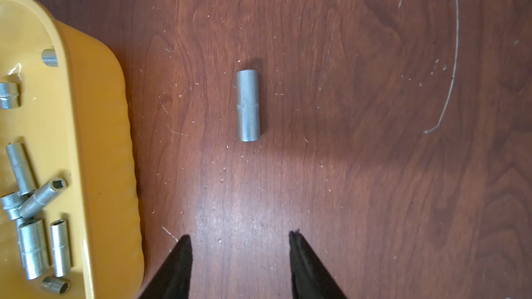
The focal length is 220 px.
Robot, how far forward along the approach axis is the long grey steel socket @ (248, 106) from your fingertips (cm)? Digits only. 8.0
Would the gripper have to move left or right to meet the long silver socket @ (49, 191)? left
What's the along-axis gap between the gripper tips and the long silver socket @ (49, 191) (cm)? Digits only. 8.5
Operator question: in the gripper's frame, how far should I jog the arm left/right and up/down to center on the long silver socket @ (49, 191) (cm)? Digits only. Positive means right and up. [-17.6, -4.8]
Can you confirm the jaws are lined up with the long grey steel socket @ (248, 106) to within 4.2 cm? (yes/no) yes
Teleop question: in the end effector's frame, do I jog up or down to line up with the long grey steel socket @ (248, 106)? up
